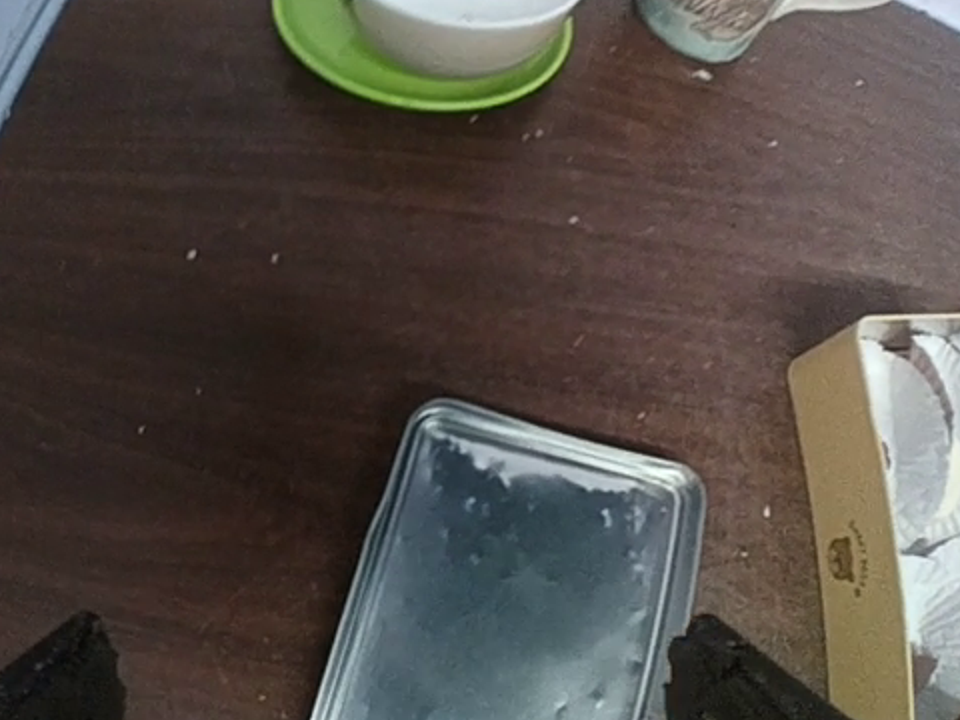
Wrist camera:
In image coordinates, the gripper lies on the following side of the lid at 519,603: left.
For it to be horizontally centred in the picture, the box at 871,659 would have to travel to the left.
